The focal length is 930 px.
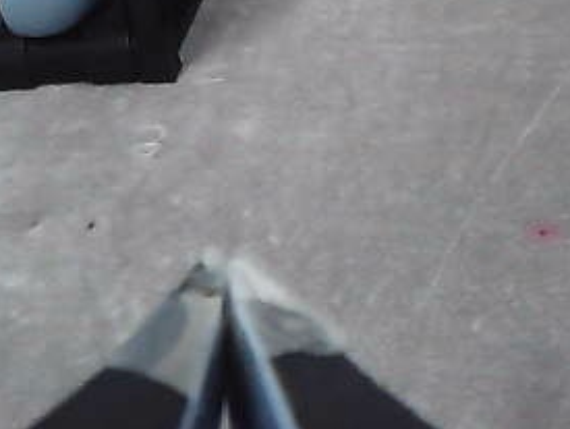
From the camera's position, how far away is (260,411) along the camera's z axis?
9.9cm

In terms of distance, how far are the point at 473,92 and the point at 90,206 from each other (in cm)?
15.4

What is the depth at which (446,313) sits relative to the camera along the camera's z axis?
0.285 meters

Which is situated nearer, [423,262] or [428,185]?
[423,262]

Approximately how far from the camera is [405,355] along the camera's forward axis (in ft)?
0.906

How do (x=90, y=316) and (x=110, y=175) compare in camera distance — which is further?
(x=110, y=175)

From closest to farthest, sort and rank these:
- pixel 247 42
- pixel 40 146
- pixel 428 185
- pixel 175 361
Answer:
pixel 175 361
pixel 428 185
pixel 40 146
pixel 247 42

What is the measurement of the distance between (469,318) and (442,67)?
134 millimetres

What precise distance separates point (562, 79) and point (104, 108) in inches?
7.47

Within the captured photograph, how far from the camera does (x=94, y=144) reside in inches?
15.09

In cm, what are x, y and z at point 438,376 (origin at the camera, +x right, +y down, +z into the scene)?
(4.2, 4.4, 26.9)

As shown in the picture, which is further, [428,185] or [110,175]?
[110,175]

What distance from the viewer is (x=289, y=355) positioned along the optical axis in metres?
0.102

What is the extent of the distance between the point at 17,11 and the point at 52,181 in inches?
2.86

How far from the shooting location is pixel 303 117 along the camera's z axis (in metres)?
0.373

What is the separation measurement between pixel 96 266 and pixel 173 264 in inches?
1.11

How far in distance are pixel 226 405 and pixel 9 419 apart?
178mm

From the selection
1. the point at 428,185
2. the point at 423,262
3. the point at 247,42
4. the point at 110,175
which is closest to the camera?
the point at 423,262

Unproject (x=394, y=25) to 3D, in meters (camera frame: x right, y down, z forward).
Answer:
(0.049, -0.084, 0.412)

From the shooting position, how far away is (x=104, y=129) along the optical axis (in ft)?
1.280

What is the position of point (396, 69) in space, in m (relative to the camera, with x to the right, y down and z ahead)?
(0.047, -0.060, 0.386)

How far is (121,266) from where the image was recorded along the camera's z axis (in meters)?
0.325

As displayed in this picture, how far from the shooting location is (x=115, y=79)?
0.417 m
